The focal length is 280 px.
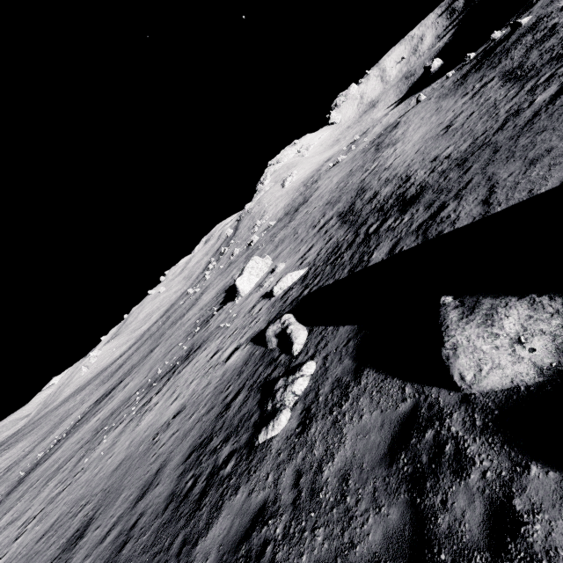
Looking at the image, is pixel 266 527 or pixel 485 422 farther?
pixel 266 527

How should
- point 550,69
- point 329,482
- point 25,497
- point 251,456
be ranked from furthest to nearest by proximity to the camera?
point 25,497
point 550,69
point 251,456
point 329,482

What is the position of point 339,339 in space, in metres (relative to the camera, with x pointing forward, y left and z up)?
(9.77, -2.00, -2.00)

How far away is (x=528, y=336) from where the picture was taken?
4.66 meters

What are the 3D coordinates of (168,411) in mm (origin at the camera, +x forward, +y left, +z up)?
(17781, 7140, -8196)

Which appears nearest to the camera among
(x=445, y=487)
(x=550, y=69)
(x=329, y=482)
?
(x=445, y=487)

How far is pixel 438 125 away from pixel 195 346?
32.2 metres

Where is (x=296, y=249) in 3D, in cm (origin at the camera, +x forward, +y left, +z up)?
(3038, -157, 346)

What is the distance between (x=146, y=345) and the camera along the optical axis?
2188 inches

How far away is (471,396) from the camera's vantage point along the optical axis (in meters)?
4.89

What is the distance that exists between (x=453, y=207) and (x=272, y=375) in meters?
9.93

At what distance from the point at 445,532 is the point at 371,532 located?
1204 mm

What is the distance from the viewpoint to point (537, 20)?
97.8 ft

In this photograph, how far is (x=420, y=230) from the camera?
38.4ft

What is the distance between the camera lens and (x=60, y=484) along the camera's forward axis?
21.1 meters

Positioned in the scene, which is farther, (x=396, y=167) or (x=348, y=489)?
(x=396, y=167)

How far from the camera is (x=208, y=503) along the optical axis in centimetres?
810

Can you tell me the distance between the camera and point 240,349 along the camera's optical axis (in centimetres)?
1755

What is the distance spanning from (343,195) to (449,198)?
23.9m

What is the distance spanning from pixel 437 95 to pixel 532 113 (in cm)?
3772

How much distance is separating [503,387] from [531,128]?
12.8 metres

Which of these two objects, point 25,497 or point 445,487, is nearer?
point 445,487

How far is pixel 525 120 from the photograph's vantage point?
43.0 feet
